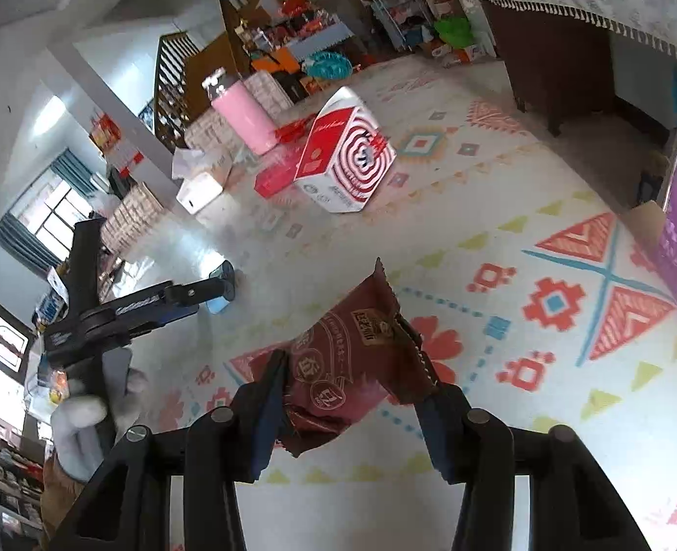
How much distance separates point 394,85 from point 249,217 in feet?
1.040

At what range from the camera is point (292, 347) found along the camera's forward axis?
4.35 inches

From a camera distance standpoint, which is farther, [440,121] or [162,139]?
[162,139]

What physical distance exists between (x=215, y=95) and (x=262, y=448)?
54.3 cm

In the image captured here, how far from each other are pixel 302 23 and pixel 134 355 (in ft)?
10.881

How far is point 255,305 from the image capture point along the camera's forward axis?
0.877 feet

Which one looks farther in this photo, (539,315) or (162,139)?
(162,139)

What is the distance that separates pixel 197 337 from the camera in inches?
11.47

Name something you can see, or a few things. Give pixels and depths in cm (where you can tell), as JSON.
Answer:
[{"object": "crinkled dark-red snack wrapper", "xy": [352, 357], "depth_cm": 10.0}, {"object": "white glove", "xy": [89, 421]}]

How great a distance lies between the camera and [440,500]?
10.7 cm

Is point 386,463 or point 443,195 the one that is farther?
point 443,195

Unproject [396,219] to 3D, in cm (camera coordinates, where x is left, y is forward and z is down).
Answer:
(-4.6, 23.3, -4.5)

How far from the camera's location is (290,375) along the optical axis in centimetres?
10.2

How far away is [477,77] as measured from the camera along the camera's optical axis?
1.850 m

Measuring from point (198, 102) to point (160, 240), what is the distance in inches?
149.24

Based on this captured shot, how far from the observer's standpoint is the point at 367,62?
2.594 m

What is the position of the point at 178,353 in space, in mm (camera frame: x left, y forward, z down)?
(181, 296, 87)

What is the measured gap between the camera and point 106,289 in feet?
2.464
